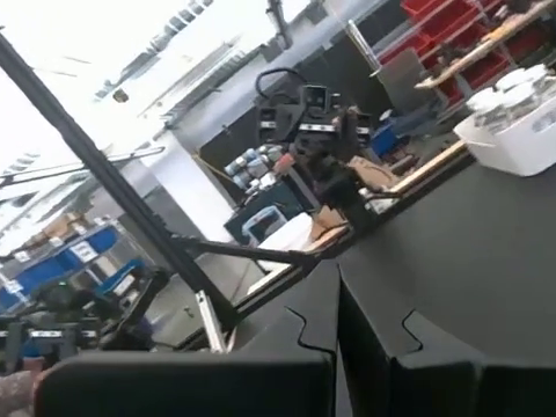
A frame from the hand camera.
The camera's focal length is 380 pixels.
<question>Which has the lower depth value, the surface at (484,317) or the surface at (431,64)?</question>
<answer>the surface at (484,317)</answer>
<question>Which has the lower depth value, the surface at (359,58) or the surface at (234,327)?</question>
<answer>the surface at (234,327)</answer>
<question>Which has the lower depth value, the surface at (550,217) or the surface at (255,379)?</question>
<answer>the surface at (255,379)</answer>
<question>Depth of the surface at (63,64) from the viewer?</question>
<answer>roughly 393.2 centimetres</answer>
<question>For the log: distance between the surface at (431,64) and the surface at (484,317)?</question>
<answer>roughly 401.4 centimetres</answer>
